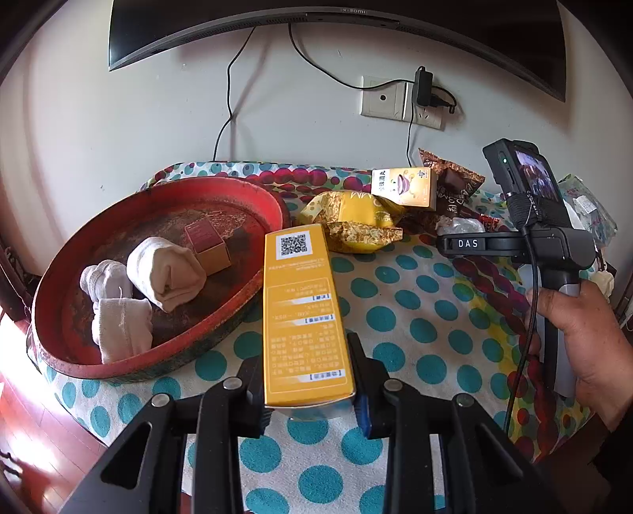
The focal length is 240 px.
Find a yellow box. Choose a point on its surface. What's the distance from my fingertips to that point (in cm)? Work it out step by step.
Where the fingertips would meet: at (312, 336), depth ~ 13.1 cm
Yellow box: at (308, 380), depth ~ 7.2 cm
Ahead = object depth - fingertip depth = 7.2 - 13.1 = -5.9 cm
Right of the fingertips ~ -0.1 cm
Down from the fingertips ~ 0.0 cm
Straight-line distance = sqrt(ahead**2 + right**2 + down**2) = sqrt((-5.9)**2 + (-0.1)**2 + 0.0**2) = 5.9 cm
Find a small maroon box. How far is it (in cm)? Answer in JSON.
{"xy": [209, 247], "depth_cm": 20.7}
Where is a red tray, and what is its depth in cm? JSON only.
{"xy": [245, 211], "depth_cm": 31.7}
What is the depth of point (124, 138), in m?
0.418
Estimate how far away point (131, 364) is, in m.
0.107
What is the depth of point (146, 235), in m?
0.278
